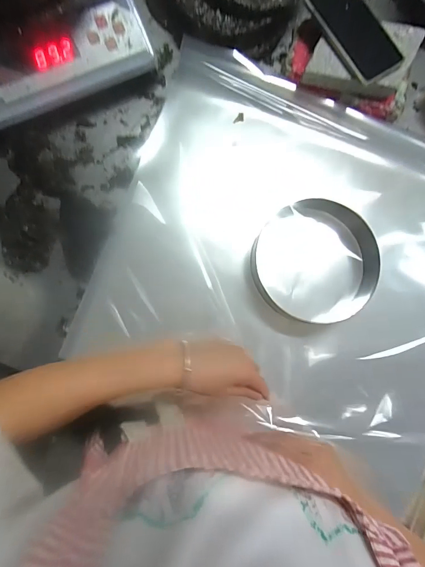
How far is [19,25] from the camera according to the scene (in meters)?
0.44

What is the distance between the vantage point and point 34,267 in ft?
1.69

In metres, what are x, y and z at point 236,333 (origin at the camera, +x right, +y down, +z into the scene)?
(0.038, 0.079, 0.524)

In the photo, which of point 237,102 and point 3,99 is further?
point 237,102

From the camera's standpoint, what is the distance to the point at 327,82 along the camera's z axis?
0.50 m

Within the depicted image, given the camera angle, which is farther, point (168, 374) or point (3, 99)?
point (3, 99)

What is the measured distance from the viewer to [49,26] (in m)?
0.45

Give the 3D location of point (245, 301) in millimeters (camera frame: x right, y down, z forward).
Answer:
(53, 30, 535)

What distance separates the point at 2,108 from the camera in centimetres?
49.0

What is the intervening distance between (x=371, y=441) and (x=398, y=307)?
22.0 centimetres

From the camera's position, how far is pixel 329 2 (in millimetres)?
483

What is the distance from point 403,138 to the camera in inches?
21.82

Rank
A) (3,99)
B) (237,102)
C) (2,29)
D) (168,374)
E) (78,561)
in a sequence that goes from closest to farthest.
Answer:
(78,561) → (168,374) → (2,29) → (3,99) → (237,102)

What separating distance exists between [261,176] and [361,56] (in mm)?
217

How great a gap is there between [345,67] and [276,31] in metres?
0.14

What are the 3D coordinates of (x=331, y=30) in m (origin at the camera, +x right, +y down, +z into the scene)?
(0.173, -0.368, 0.479)

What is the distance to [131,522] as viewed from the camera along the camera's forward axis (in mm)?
220

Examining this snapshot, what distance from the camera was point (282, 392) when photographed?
531 mm

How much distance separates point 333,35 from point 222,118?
0.638ft

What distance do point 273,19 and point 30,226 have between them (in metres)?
0.50

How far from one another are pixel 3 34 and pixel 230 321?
0.51m

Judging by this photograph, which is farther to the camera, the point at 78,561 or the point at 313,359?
the point at 313,359

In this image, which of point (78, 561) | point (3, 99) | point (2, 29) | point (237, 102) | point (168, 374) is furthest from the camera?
point (237, 102)
